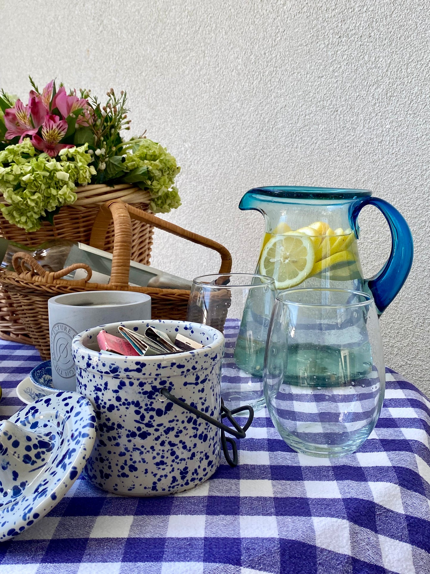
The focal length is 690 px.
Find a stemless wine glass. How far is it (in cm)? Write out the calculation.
Position in the image: (324, 369)
Edges: (323, 289), (325, 456)
Apparent size = √((325 - 323)² + (456 - 289)²) = 167 px
Real size ≈ 13.7 cm
Distance from the camera = focal length × real size / apparent size = 690 × 13.7 / 167 = 56.6 cm
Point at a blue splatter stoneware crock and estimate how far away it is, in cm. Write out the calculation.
Position in the image: (148, 416)
Edges: (149, 494), (155, 320)
Apparent size = √((155 - 149)² + (494 - 320)²) = 174 px
Real size ≈ 13.6 cm
Distance from the camera = focal length × real size / apparent size = 690 × 13.6 / 174 = 53.9 cm
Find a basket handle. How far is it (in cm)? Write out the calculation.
Position in the image: (126, 237)
Edges: (92, 231), (229, 252)
Apparent size = √((229 - 92)² + (252 - 231)²) = 139 px
Real size ≈ 16.5 cm
Distance from the camera = focal length × real size / apparent size = 690 × 16.5 / 139 = 81.9 cm
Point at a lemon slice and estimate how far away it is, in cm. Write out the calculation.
Position in the image: (288, 259)
Edges: (273, 278), (306, 235)
Apparent size = √((306 - 273)² + (278 - 235)²) = 54 px
Real size ≈ 5.8 cm
Distance from the camera = focal length × real size / apparent size = 690 × 5.8 / 54 = 74.1 cm
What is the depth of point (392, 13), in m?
1.088
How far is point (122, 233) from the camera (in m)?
0.763
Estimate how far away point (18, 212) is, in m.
0.842
